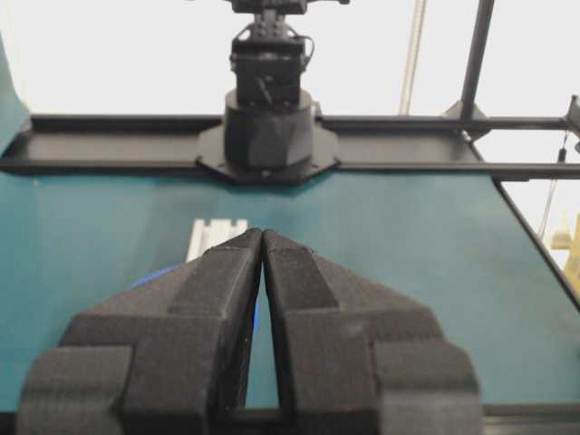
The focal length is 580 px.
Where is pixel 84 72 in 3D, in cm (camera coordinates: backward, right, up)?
(-114.7, -38.8, 28.2)

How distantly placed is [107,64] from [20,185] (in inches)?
17.03

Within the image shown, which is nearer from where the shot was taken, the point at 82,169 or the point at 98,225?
the point at 98,225

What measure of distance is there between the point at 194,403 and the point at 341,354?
0.077 ft

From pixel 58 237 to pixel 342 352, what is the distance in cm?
65.0

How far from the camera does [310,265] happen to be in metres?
0.123

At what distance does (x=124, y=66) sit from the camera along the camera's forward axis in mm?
1143

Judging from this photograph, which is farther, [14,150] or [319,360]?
[14,150]

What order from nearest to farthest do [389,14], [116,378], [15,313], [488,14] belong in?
[116,378], [15,313], [488,14], [389,14]

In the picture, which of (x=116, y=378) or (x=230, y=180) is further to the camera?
(x=230, y=180)

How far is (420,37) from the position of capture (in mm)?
1131

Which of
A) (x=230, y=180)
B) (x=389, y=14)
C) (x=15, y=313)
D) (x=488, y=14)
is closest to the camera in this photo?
(x=15, y=313)

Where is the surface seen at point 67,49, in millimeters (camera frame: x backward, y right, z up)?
(-1119, -413, 320)

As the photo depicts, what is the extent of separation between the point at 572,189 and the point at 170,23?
0.775 m

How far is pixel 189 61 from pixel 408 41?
43.3 centimetres

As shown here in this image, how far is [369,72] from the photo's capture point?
1.168 metres

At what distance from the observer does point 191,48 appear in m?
1.125

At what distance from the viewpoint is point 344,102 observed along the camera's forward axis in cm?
120.3

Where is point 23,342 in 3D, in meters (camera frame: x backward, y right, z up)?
(-0.529, -0.236, -0.118)

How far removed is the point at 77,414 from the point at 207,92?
1142mm

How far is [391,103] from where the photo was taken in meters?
1.209

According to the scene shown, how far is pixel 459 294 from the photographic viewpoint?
595mm

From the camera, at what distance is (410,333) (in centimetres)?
8.9
